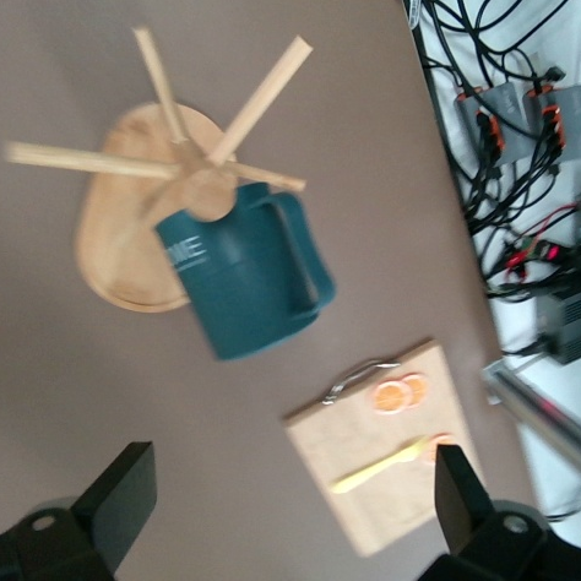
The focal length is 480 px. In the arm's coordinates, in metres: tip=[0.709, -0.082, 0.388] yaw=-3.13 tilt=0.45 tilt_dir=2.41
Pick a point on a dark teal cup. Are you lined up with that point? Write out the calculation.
Dark teal cup: pixel (251, 282)
Spot straight below the gripper: (230, 318)
Error right in the picture ≈ 0.014 m
Error up in the picture ≈ 0.021 m
Picture right, in the arm's axes = (cos(yaw), sin(yaw)) = (cos(-3.13), sin(-3.13)) = (-1.000, -0.012)
Picture up, in the arm's axes = (-sin(yaw), cos(yaw)) = (0.012, -1.000)
Move = error right · picture right + error up · picture up = 0.014 · (-1.000, -0.012) + 0.021 · (0.012, -1.000) = (-0.014, -0.021) m
New position = tip + move = (0.709, -0.082) + (-0.014, -0.021) = (0.695, -0.103) m
Length of the move = √((-0.014)² + (-0.021)²) = 0.025 m
Lined up (within 0.02 m)? 0.025 ≥ 0.02, so no
